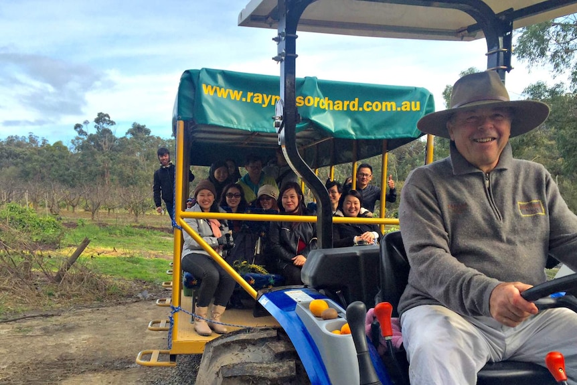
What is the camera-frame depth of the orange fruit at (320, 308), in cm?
170.5
